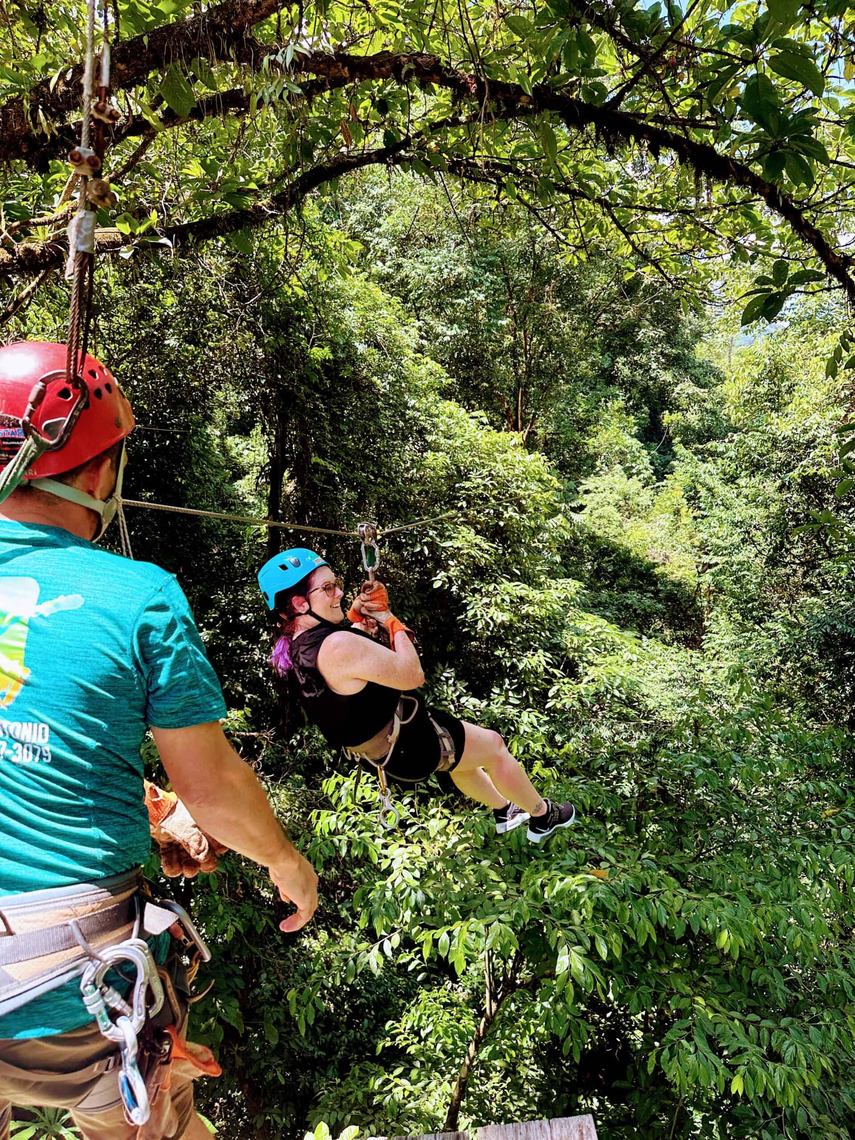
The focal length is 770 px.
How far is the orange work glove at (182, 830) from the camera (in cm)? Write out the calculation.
Edge pixels: (144, 791), (216, 867)
Real span ≈ 18.6 cm
Span in the image = √((216 - 144)² + (867 - 791)²) = 105 px
Depth = focal length · real span / span in the image = 770 · 18.6 / 105 = 136.4 cm
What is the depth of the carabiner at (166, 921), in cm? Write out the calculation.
Edge pixels: (143, 920), (210, 954)
Real span ≈ 11.2 cm
Span in the image = √((210 - 143)² + (954 - 920)²) = 75 px
Depth = focal length · real span / span in the image = 770 · 11.2 / 75 = 115.0 cm
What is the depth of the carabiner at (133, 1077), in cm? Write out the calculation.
Edge pixels: (119, 1016), (139, 1125)
Real span ≈ 14.0 cm
Span in the image = √((139 - 119)² + (1125 - 1016)²) = 111 px
Depth = focal length · real span / span in the image = 770 · 14.0 / 111 = 97.1 cm
